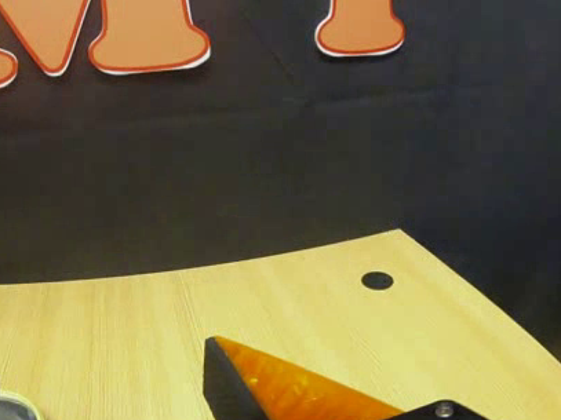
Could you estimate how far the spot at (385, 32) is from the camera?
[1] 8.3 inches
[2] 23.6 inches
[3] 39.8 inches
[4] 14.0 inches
2
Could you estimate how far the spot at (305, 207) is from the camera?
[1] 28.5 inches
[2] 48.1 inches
1
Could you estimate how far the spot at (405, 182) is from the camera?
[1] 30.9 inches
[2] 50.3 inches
1
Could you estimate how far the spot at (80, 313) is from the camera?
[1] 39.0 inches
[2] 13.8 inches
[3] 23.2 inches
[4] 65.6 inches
3
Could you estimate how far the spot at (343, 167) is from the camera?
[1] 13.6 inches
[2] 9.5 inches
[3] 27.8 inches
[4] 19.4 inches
3
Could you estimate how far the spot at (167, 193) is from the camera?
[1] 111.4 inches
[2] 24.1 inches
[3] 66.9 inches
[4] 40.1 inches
2
